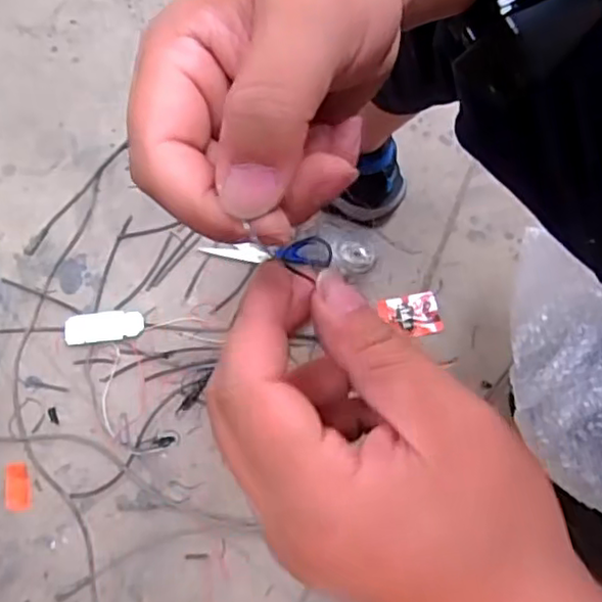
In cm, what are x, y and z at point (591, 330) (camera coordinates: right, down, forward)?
(24.4, 2.4, 57.0)

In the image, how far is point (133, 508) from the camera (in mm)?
725

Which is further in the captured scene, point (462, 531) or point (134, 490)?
point (134, 490)

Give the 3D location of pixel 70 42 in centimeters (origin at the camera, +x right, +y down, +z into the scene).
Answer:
(-32.2, -36.1, 89.9)

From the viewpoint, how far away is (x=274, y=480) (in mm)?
171

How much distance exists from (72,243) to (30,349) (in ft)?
0.45

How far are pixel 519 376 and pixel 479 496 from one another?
1.423 ft

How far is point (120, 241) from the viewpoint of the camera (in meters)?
0.81

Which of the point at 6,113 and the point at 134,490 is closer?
the point at 134,490

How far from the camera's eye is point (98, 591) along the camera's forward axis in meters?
0.70

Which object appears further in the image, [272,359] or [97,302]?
[97,302]

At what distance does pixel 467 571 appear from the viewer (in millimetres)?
167

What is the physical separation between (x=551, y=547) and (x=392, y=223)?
67.0 cm

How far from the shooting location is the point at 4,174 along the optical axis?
84.4 cm

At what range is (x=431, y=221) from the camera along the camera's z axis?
0.84 meters

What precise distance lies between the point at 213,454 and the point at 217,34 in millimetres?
614

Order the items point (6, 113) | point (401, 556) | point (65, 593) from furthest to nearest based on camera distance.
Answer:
1. point (6, 113)
2. point (65, 593)
3. point (401, 556)

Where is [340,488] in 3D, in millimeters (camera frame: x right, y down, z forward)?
(10, 47, 169)

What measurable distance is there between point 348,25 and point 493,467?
0.13 meters

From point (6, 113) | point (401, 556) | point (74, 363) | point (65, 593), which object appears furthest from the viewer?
point (6, 113)

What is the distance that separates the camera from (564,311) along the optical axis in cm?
58.0

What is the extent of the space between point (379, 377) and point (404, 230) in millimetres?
661

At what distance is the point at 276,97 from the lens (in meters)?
0.17
